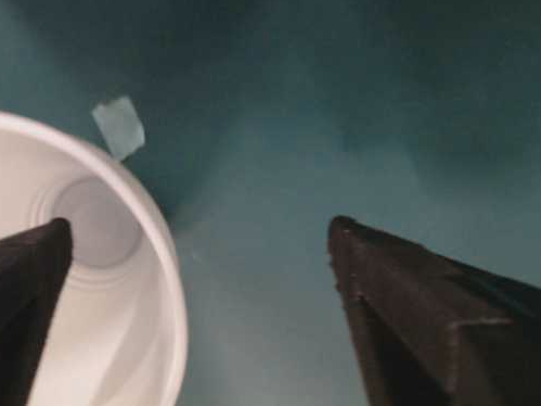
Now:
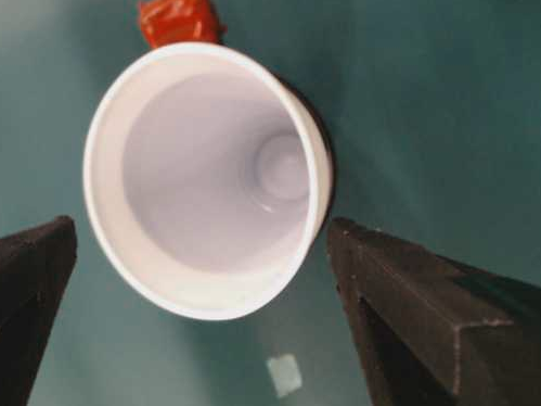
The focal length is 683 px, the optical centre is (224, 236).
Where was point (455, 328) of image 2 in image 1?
on the gripper
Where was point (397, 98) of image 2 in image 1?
out of view
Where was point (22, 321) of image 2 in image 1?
on the gripper
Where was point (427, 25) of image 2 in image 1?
out of view
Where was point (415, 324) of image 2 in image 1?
on the gripper
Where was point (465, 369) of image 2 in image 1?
on the gripper
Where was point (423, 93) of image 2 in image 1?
out of view
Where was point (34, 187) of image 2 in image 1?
out of view
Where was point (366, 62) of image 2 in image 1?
out of view
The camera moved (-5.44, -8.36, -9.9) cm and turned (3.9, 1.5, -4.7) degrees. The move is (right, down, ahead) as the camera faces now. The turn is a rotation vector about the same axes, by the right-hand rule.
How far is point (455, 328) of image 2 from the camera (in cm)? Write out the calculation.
In image 1: it moves with the camera, so can't triangulate
Depth ≈ 6.9 cm
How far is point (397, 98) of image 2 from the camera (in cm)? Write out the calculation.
In image 1: out of view, so can't triangulate
Depth ≈ 27.2 cm
